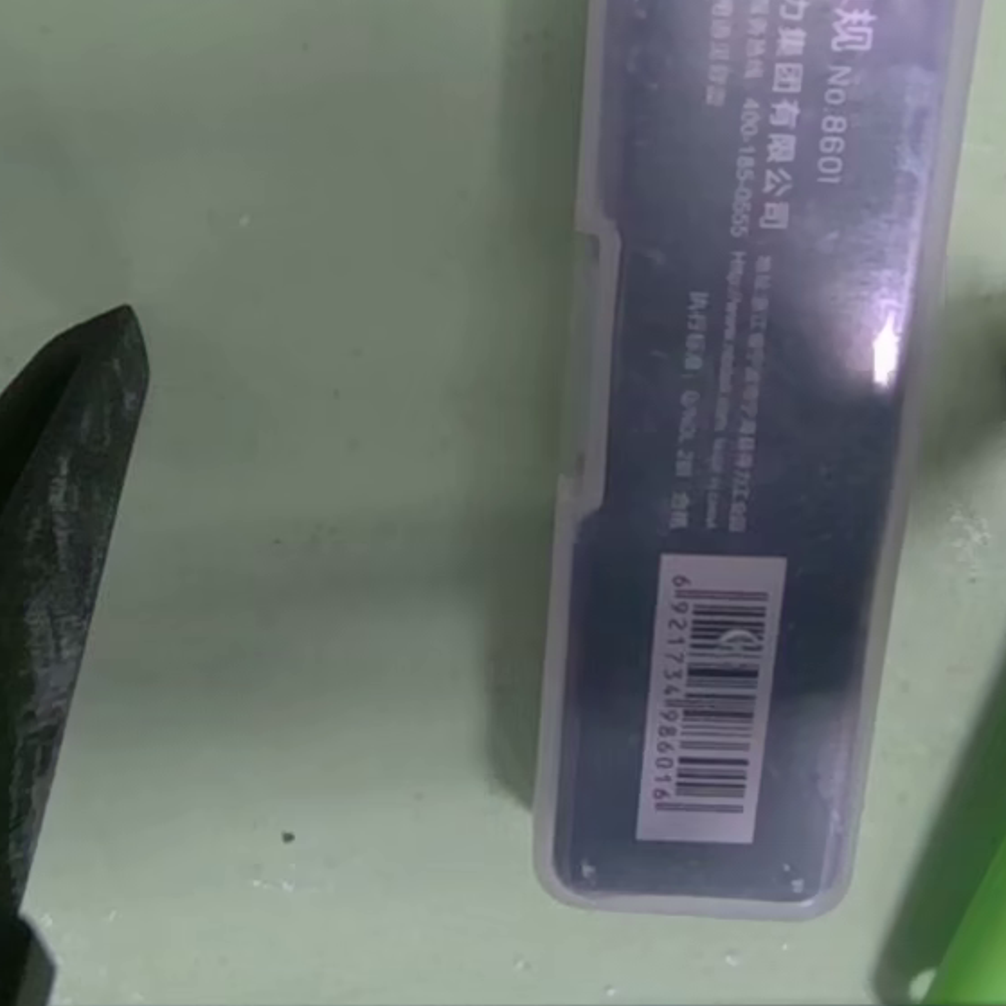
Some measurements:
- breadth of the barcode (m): 0.013
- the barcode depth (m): 0.124
